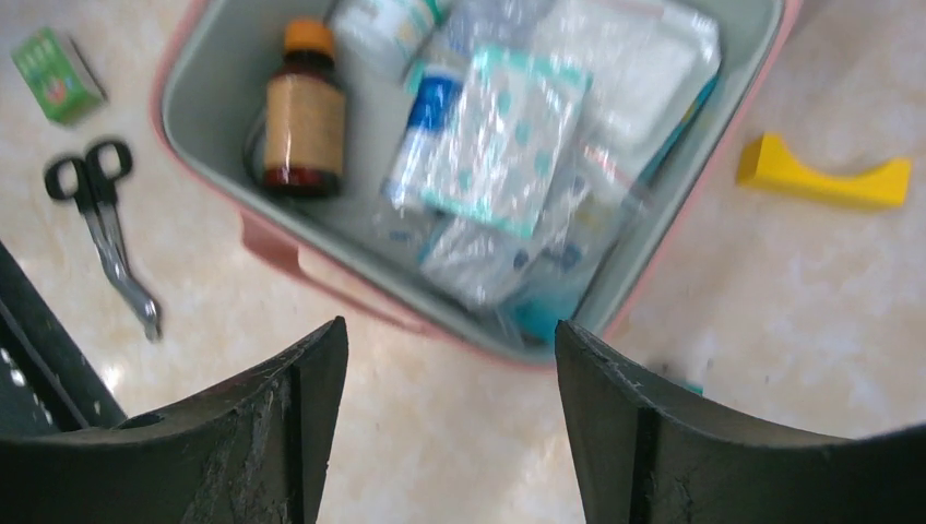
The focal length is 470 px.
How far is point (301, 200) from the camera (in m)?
0.298
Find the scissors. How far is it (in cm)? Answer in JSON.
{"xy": [94, 197], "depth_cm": 32.0}
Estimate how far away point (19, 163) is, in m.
0.333
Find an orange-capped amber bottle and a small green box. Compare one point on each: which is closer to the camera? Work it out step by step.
Orange-capped amber bottle: at (304, 157), depth ~ 25.7 cm
Small green box: at (69, 95), depth ~ 31.3 cm
Compare the depths: 25.7 < 31.3
Closer to the camera: orange-capped amber bottle
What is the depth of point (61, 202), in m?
0.324
